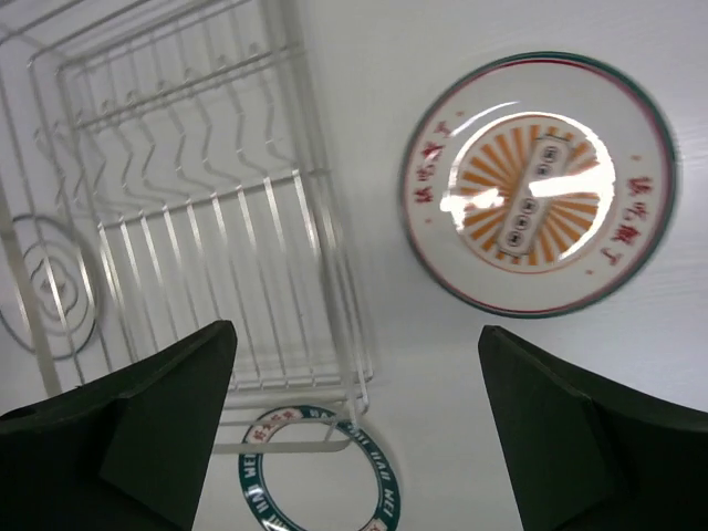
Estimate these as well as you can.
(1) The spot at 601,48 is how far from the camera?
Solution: about 12.6 inches
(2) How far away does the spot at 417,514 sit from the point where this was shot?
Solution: about 16.8 inches
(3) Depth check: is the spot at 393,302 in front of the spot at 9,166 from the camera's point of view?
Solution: yes
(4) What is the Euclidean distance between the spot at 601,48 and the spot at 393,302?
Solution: about 10.2 inches
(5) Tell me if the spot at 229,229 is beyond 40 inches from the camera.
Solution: no
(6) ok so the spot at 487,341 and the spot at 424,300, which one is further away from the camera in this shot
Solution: the spot at 424,300
